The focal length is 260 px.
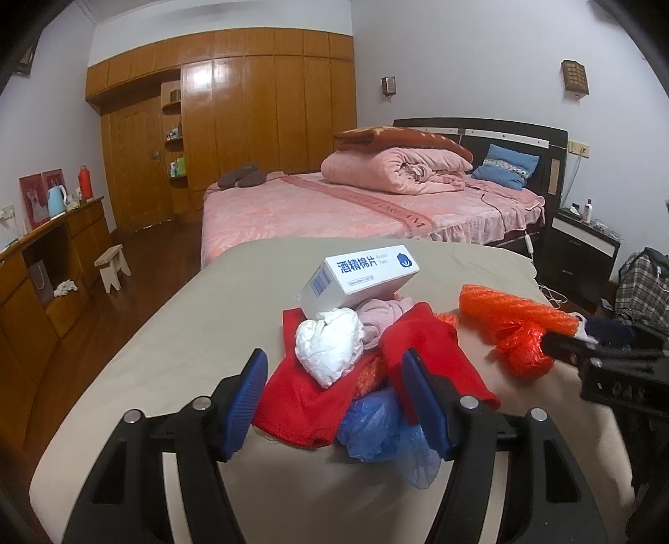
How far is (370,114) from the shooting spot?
2753 millimetres

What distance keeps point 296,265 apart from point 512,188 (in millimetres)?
1627

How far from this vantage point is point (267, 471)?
0.437 ft

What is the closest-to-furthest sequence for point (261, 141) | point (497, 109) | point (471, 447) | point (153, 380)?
point (471, 447) < point (153, 380) < point (497, 109) < point (261, 141)

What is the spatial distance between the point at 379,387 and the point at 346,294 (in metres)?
0.065

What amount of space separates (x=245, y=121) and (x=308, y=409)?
10.568ft

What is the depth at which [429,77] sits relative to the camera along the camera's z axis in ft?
5.821

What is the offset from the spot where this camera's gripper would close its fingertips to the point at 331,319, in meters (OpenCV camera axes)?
(-0.002, -0.013, 0.037)

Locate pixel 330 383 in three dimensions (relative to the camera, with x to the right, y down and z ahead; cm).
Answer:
(-0.3, 6.1, 15.1)

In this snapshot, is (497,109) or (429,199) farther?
(497,109)

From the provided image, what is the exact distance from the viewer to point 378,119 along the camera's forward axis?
104.64 inches

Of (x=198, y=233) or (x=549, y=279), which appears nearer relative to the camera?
(x=549, y=279)

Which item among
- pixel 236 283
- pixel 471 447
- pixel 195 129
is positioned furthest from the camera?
pixel 195 129

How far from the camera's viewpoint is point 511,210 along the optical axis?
106.3cm

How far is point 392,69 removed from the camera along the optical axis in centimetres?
211.9

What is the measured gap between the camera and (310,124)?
9.217 ft

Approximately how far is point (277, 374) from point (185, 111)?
3242mm

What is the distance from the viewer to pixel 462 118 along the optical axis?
5.509ft

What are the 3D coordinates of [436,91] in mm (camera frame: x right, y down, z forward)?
(979, -1858, 1795)

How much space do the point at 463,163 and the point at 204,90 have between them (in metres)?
2.835

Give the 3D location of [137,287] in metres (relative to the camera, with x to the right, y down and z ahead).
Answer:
(-1.419, 0.019, 1.453)

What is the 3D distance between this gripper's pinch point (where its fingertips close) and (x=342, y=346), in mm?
25

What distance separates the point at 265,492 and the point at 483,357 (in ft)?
0.718

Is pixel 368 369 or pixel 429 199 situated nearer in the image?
pixel 368 369

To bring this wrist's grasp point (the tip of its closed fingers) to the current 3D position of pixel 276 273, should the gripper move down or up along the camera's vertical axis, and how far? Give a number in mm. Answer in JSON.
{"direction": "up", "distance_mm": 52}

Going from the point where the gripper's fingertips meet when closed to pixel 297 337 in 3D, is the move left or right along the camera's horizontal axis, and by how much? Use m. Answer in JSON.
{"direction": "left", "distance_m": 0.025}

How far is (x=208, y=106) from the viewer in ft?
7.063
